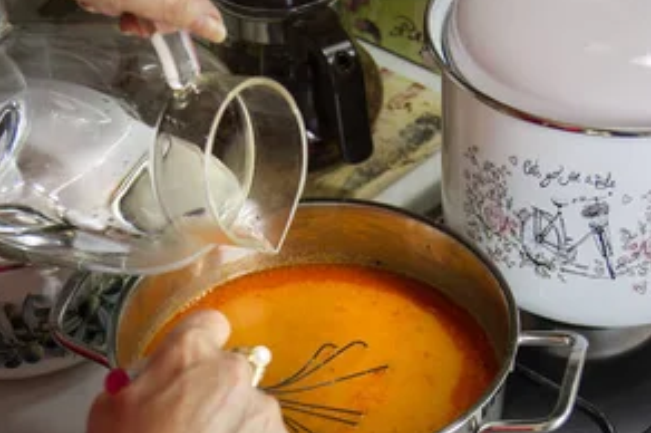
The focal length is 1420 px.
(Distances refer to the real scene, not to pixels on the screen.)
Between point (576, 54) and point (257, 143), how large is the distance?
0.19 meters

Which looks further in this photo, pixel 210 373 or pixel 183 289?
pixel 183 289

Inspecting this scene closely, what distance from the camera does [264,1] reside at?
3.20ft

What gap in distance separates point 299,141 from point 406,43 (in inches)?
15.6

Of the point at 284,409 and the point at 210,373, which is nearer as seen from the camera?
the point at 210,373

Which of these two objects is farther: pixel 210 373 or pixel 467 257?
pixel 467 257

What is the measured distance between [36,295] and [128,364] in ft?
0.38

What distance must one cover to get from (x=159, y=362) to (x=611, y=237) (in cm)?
28

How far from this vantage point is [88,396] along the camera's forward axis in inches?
37.0

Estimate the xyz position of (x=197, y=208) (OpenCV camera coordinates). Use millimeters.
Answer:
(-68, -4, 754)

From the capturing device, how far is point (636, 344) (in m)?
0.94

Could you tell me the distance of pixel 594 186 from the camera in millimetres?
787

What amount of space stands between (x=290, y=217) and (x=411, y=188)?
25 cm

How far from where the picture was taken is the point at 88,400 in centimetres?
94

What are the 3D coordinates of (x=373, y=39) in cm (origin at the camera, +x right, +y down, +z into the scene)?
(4, -15, 122)

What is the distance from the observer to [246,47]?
1014 mm

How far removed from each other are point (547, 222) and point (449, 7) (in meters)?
0.15

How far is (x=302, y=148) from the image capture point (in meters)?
0.82

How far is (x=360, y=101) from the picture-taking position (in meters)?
1.02

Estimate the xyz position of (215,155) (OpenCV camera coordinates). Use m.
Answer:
(-0.06, -0.03, 0.78)

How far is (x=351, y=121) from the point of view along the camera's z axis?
1.02 m
